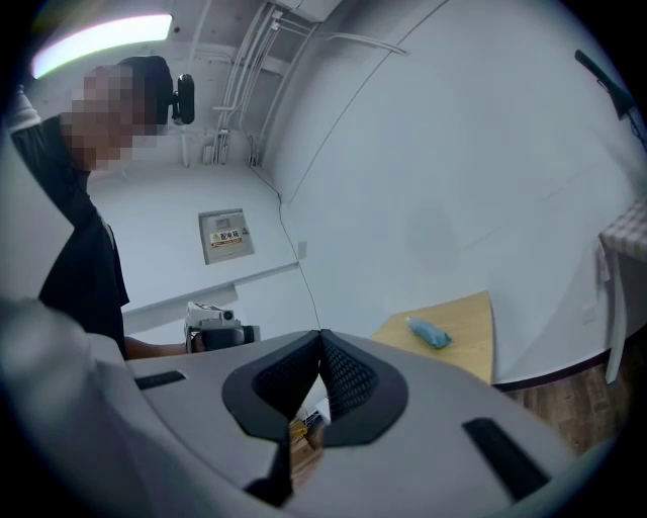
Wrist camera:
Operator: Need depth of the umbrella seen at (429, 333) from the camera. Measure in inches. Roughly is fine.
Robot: about 18 in
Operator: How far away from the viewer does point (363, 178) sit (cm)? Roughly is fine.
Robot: about 92 cm
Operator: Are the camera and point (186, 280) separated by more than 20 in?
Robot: yep
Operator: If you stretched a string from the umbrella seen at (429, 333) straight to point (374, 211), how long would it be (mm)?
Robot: about 735 mm
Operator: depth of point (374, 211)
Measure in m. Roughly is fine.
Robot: about 0.92 m
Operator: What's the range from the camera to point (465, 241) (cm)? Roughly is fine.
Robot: about 58 cm
